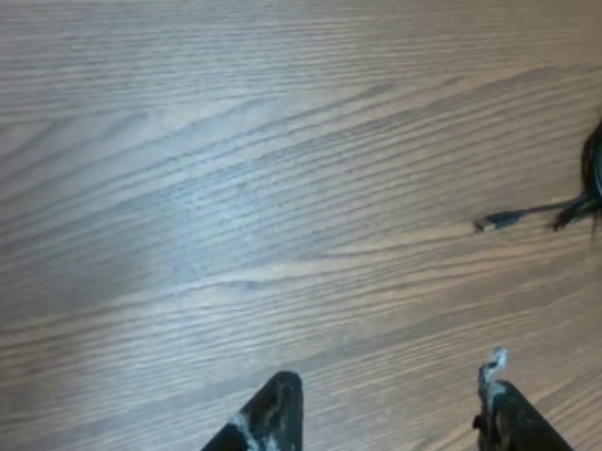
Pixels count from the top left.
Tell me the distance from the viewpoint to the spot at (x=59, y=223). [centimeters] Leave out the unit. 41.8
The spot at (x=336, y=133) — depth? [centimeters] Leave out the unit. 47.2
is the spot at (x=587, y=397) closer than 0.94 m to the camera yes
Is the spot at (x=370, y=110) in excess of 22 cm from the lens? yes
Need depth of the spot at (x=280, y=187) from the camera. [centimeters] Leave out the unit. 45.9
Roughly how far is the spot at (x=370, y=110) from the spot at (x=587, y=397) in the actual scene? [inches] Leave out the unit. 13.1
